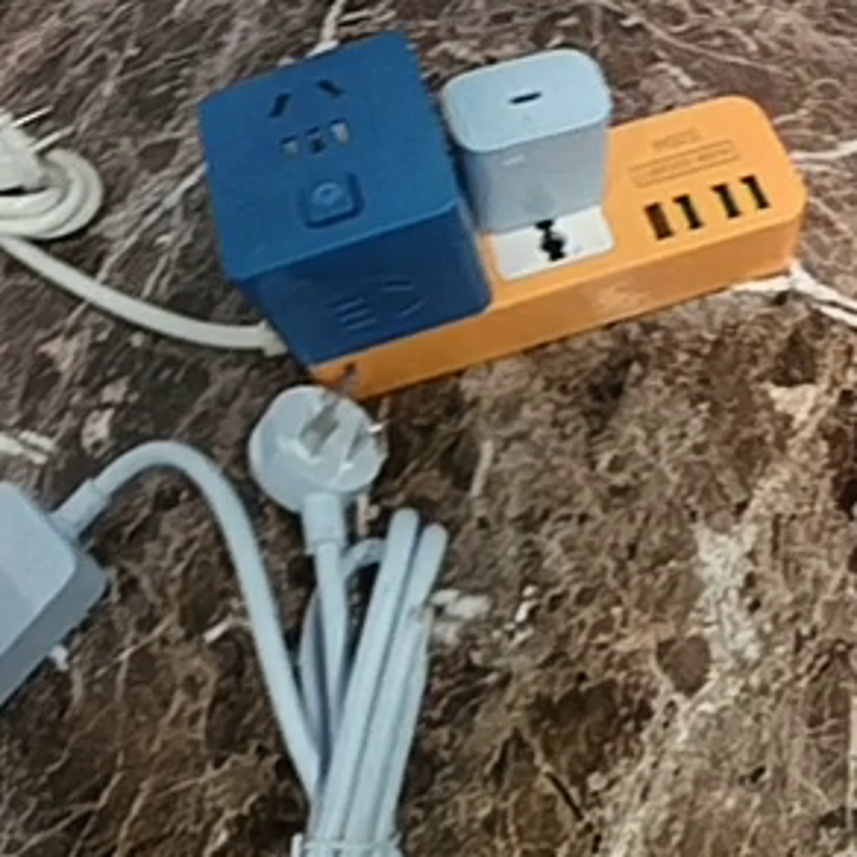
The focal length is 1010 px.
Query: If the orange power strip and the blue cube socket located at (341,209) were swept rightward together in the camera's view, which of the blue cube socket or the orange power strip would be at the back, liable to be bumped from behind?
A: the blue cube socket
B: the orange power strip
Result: A: the blue cube socket
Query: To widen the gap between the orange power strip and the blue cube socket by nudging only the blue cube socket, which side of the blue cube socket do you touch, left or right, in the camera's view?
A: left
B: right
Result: B: right
